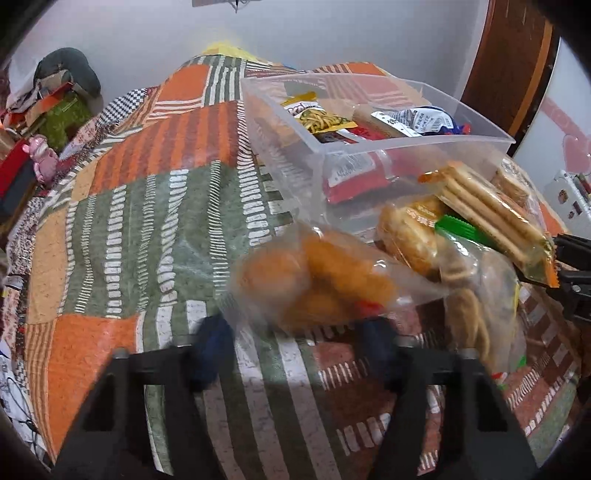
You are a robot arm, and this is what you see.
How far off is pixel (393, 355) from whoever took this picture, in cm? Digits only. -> 7.1
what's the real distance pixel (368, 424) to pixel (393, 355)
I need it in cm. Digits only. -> 4.9
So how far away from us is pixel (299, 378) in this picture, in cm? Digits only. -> 10.3
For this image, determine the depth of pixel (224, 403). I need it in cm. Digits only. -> 9.1
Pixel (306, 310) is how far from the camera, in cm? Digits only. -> 9.5
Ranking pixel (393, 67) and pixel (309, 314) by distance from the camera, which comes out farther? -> pixel (393, 67)
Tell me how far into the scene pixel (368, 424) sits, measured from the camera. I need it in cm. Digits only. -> 8.1
